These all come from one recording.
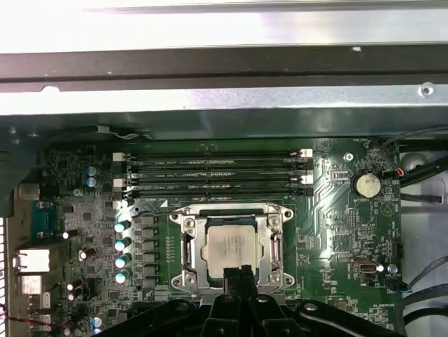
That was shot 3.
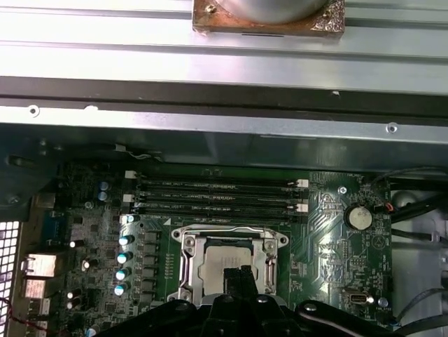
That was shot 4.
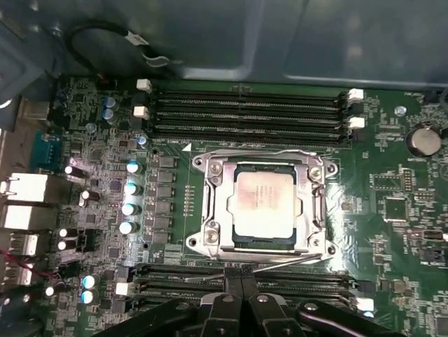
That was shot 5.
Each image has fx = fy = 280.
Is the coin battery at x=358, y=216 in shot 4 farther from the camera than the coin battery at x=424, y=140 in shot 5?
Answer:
Yep
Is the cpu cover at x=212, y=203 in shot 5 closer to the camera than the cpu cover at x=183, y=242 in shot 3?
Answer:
Yep
